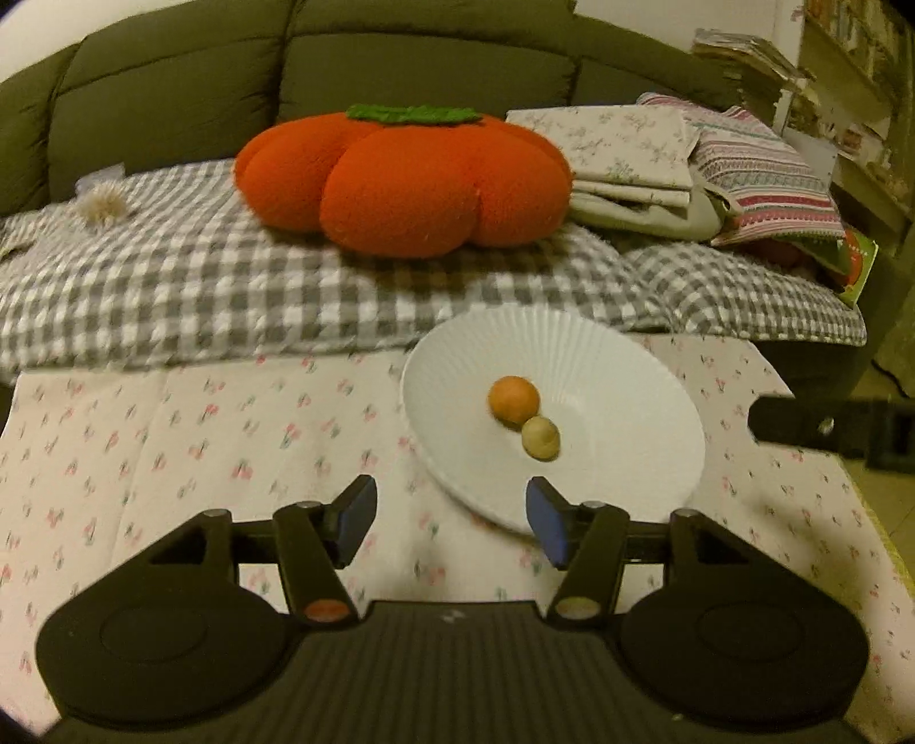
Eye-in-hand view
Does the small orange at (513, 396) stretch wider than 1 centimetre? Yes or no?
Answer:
Yes
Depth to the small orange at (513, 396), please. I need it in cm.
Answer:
Roughly 28.3 centimetres.
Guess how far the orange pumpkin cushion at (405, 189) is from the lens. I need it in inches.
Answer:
Roughly 11.8 inches.
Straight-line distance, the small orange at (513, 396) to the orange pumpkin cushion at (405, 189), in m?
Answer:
I get 0.175 metres.
